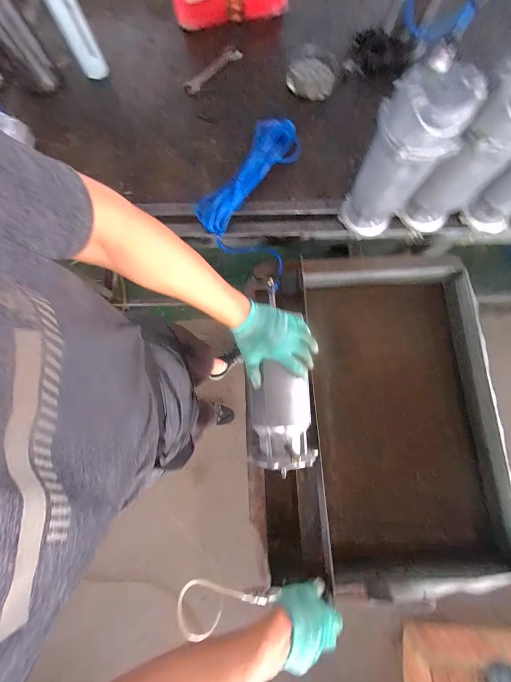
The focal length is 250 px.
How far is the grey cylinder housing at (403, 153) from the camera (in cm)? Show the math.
Opposite edges: (465, 63), (345, 227)
Real size across the line of sight ≈ 43.0 cm
Apparent size = √((465 − 345)² + (227 − 63)²) = 203 px
Depth = focal length × real size ÷ apparent size = 250 × 43.0 ÷ 203 = 53.0 cm
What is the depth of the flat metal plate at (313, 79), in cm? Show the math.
Opposite edges: (285, 79), (335, 79)
Real size across the line of sight ≈ 14.8 cm
Apparent size = 335 − 285 = 50 px
Depth = focal length × real size ÷ apparent size = 250 × 14.8 ÷ 50 = 74.0 cm
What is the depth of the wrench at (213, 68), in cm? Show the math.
Opposite edges: (185, 91), (239, 49)
Real size across the line of sight ≈ 20.8 cm
Apparent size = √((239 − 185)² + (91 − 49)²) = 68 px
Depth = focal length × real size ÷ apparent size = 250 × 20.8 ÷ 68 = 76.5 cm
